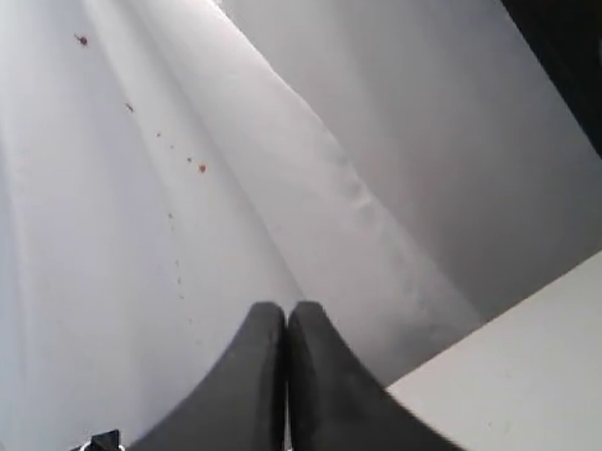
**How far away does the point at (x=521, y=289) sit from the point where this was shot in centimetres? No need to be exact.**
81 cm

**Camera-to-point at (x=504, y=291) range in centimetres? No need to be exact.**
81 cm

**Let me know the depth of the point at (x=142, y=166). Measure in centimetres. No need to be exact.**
78 cm

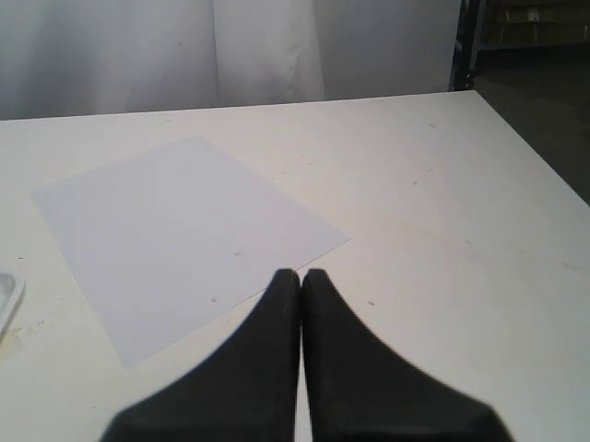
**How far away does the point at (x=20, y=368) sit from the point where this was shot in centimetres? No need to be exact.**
31 cm

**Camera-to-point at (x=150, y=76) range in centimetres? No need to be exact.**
72 cm

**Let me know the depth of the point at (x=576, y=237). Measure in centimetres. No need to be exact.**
40 cm

